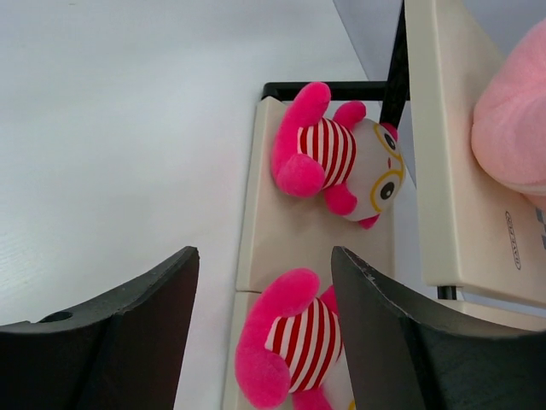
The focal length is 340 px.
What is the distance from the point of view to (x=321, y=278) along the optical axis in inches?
15.34

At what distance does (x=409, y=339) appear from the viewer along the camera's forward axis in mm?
68

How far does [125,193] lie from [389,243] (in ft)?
1.17

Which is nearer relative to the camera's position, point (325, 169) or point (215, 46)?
point (325, 169)

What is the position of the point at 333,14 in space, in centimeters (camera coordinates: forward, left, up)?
(56.5, -10.4, 32.9)

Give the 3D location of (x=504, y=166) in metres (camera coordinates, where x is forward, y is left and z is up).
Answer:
(0.183, -0.128, 0.023)

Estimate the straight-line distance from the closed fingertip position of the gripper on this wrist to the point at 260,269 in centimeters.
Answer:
19.9

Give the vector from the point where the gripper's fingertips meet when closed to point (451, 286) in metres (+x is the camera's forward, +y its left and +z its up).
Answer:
(0.025, -0.098, -0.021)

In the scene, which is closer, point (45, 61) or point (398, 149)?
point (45, 61)

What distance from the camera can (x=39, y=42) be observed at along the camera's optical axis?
0.947 ft

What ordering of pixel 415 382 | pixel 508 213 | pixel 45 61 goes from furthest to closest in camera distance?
pixel 45 61
pixel 508 213
pixel 415 382

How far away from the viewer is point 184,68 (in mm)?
369

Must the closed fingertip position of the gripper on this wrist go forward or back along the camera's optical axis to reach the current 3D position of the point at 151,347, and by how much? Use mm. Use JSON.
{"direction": "back", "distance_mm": 59}

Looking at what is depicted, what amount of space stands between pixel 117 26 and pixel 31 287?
25.9cm

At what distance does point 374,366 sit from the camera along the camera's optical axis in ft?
0.30

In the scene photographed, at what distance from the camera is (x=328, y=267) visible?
1.311ft

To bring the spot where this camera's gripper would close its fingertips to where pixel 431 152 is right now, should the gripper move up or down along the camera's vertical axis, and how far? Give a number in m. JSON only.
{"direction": "up", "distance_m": 0.052}

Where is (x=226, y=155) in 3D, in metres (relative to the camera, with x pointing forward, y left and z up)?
(0.377, 0.052, 0.060)

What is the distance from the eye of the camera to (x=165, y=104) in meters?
0.35

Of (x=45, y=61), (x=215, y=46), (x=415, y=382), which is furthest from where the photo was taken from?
(x=215, y=46)

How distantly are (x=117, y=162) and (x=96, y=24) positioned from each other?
14.1cm

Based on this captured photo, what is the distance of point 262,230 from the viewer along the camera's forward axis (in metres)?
0.35

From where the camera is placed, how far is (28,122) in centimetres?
27.1

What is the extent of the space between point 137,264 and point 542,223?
35.1 centimetres

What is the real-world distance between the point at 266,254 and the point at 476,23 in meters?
0.28

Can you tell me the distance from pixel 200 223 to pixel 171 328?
238mm

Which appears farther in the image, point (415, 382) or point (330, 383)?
point (330, 383)
